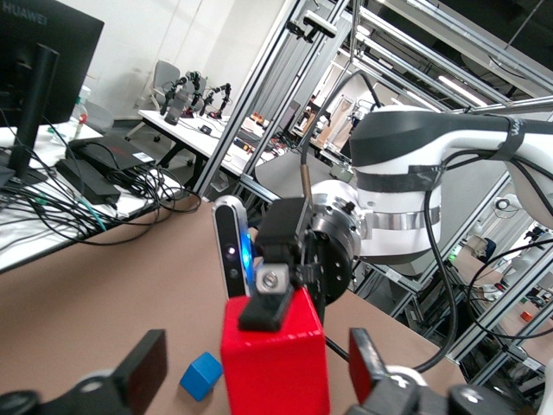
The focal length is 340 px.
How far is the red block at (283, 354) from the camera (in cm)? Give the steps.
Physical span ≈ 5.5 cm
Opposite edges: (222, 359), (325, 351)
Span in pixels = √((325 - 222)² + (359 - 351)²) = 103 px
Depth = focal length · physical span / span in pixels = 340 · 5.5 / 103 = 18.2 cm
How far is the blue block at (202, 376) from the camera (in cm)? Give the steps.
Physical span ≈ 5.4 cm
Opposite edges: (191, 365), (213, 387)
Span in pixels = √((213 - 191)² + (387 - 365)²) = 31 px
Depth = focal length · physical span / span in pixels = 340 · 5.4 / 31 = 59.2 cm
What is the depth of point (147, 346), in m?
0.134
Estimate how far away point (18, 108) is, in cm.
81.5
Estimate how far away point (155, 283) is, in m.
0.790
